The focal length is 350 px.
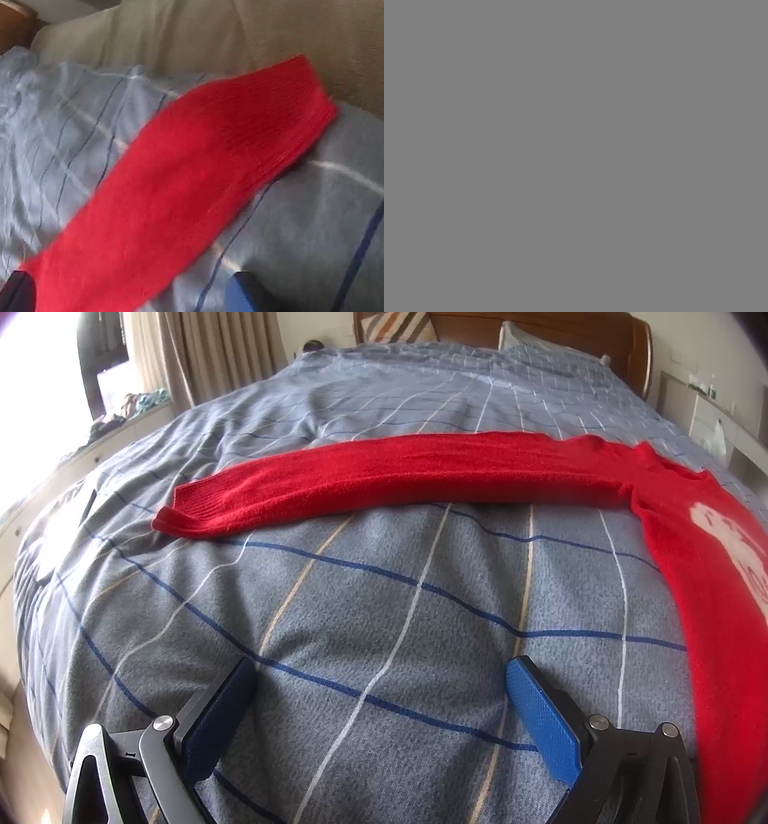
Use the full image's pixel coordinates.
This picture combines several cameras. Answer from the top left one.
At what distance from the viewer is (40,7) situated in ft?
5.238

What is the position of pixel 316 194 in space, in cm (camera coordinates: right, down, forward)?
(4.1, 1.2, 11.0)

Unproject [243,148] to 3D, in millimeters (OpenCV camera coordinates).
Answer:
(20, -3, 133)

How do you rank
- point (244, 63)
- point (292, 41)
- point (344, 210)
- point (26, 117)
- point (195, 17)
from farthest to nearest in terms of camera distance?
point (26, 117) → point (195, 17) → point (244, 63) → point (292, 41) → point (344, 210)

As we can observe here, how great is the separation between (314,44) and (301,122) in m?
0.068

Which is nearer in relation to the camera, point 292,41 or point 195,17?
point 292,41

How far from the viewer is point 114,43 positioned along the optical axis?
17.73 inches

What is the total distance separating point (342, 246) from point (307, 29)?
0.414ft

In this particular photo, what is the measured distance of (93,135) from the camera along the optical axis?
0.269 m

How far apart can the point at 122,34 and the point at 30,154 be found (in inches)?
7.59

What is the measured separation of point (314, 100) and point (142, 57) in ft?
0.794

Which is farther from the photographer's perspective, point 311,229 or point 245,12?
point 245,12

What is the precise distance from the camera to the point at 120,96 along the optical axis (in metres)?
0.262

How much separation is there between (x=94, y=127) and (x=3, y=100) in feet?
3.051

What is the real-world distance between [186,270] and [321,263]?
0.213ft

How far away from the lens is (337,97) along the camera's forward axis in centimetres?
14.9

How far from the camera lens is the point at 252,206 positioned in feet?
0.423

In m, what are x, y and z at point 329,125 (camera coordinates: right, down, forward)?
(0.049, -0.011, 0.119)

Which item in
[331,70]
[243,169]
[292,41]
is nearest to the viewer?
[243,169]

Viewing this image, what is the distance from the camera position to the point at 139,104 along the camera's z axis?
0.228 m

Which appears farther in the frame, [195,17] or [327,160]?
[195,17]

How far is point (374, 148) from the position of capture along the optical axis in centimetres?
10.1

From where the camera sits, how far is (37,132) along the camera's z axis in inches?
15.19
